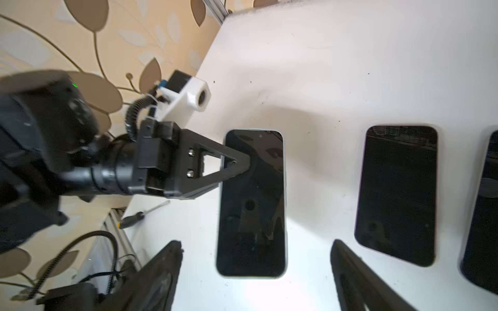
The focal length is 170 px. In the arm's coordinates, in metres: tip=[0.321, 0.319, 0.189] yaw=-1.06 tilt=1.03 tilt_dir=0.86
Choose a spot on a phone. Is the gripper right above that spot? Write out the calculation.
Phone: at (251, 231)
Spot straight below the gripper: (320, 247)
Gap right in the picture: about -0.047 m
Gap up in the picture: about 0.015 m
Picture right, in the arm's axes = (cos(yaw), sin(yaw)) = (cos(-1.06), sin(-1.06)) = (0.489, -0.872)
Picture up, in the arm's axes = (-sin(yaw), cos(yaw)) = (0.872, 0.489)
Move = gap right * picture right + gap up * picture up = -0.047 * (0.489, -0.872) + 0.015 * (0.872, 0.489) = (-0.010, 0.048) m
Target = tip + move = (0.321, 0.319) + (-0.010, 0.048) = (0.311, 0.367) m
Distance to move = sqrt((-0.010)^2 + 0.048^2) = 0.049 m
Lined up (within 0.02 m)? 0.049 >= 0.02, so no
